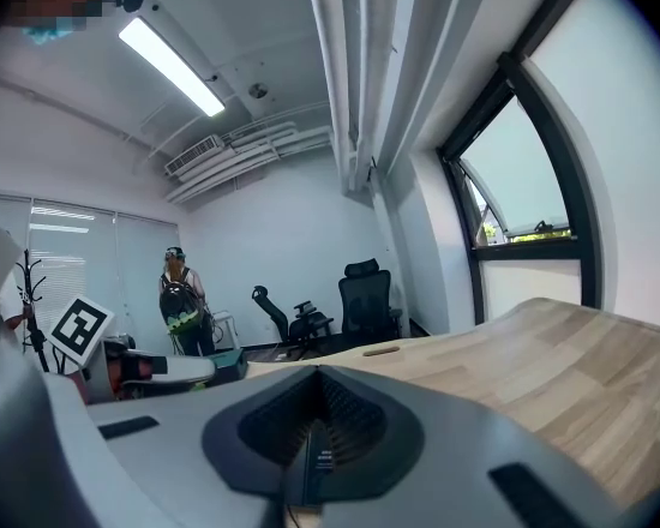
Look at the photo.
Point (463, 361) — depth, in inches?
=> It's 13.5 in away.
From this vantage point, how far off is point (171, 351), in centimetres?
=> Depth: 177.0 cm.
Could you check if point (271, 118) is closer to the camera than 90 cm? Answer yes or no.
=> No
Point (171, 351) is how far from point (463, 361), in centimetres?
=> Best guess: 300.1 cm.
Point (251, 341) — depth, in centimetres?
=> Roughly 244.8 cm.
